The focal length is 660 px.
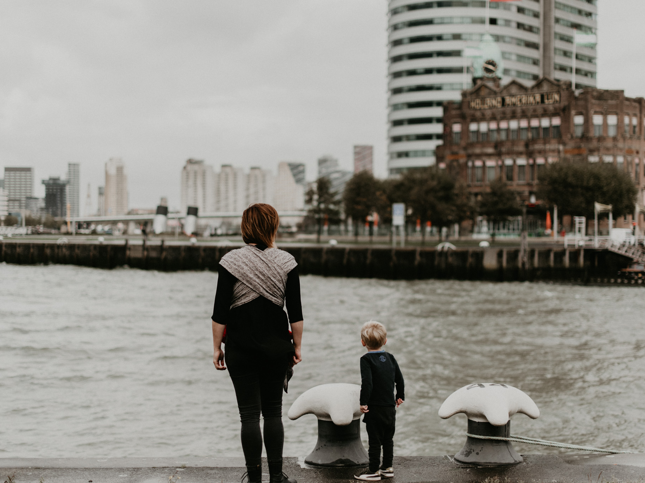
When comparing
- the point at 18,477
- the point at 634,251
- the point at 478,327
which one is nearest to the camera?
the point at 18,477

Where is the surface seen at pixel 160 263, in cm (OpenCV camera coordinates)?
(-1618, 215, 6619)

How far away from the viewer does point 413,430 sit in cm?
1350

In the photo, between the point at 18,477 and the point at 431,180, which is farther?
the point at 431,180

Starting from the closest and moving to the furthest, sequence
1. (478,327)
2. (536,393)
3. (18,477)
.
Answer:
(18,477) < (536,393) < (478,327)

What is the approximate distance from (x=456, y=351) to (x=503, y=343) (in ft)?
7.97

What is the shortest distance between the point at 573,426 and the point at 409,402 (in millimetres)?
3661

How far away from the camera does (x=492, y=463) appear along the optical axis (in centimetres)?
649

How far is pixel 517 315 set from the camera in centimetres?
3211

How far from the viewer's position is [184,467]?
20.7 feet

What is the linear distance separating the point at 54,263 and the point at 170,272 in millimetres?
17322

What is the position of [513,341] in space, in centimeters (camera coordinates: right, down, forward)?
(702, 369, 2422)

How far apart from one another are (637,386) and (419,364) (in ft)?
19.7

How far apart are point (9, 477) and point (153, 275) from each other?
55.8m

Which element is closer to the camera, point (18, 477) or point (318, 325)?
point (18, 477)

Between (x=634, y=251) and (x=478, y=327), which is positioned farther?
(x=634, y=251)

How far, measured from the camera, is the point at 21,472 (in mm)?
6036

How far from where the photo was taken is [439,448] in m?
12.5

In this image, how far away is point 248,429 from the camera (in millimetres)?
5390

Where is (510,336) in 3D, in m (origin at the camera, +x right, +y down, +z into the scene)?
(7.25, 3.68, 25.43)

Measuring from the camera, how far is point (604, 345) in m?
23.7

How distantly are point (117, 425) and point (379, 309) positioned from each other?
22.3 m

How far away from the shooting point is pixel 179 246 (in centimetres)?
6742
